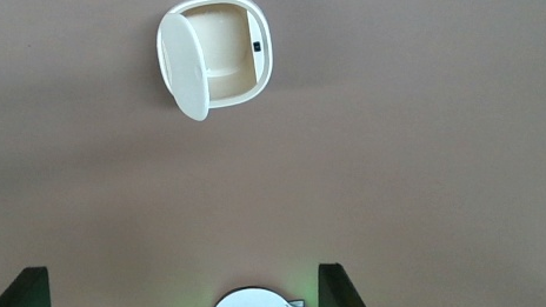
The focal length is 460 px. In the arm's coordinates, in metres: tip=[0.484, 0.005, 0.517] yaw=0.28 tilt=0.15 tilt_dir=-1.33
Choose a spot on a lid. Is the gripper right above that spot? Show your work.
Lid: at (184, 65)
Spot straight below the gripper: (212, 48)
Error right in the image ≈ -0.032 m
Error up in the image ≈ -0.006 m
Image right, in the arm's axes = (cos(yaw), sin(yaw)) = (cos(0.28), sin(0.28)) = (0.961, 0.276)
Image up, in the arm's axes = (-sin(yaw), cos(yaw)) = (-0.276, 0.961)
Move = error right × image right + error up × image up = -0.032 × (0.961, 0.276) + (-0.006) × (-0.276, 0.961) = (-0.029, -0.015) m
Target = tip + move = (0.484, 0.005) + (-0.029, -0.015) = (0.455, -0.010) m
Length of the move = √((-0.029)² + (-0.015)²) = 0.033 m
Lined up (within 0.02 m)? 0.033 ≥ 0.02, so no
